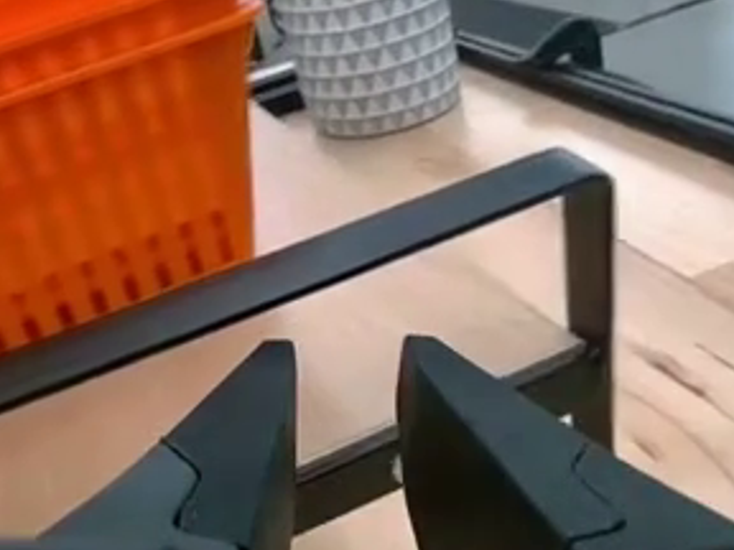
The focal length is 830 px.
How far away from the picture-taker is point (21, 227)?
0.495 ft

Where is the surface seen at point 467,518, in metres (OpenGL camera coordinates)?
(0.010, -0.025, -0.087)

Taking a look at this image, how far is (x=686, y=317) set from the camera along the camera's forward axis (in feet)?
1.308

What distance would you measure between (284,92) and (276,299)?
27.06 inches

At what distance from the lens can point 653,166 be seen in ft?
1.767

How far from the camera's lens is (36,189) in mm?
149

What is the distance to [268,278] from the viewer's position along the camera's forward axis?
0.114 m

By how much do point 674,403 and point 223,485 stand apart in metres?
0.313

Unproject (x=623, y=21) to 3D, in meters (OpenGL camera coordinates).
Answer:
(0.929, 0.935, -3.118)

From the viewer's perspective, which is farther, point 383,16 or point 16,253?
point 383,16

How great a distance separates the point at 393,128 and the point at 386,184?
0.105 metres

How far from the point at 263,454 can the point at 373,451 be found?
0.209ft

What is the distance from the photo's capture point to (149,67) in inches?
5.84

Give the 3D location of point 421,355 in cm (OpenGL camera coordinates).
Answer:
(0.6, -1.0, -10.2)

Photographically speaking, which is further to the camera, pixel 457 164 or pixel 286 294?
pixel 457 164

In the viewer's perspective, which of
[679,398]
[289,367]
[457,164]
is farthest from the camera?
[457,164]

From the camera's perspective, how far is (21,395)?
0.100 meters

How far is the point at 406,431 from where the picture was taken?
10.7 centimetres

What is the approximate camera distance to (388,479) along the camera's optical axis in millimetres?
137

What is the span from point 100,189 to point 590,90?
1.746ft

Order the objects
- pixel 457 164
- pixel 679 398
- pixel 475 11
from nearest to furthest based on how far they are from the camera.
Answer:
pixel 679 398
pixel 457 164
pixel 475 11

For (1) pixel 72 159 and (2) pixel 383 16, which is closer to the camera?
(1) pixel 72 159

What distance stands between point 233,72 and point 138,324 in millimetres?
67
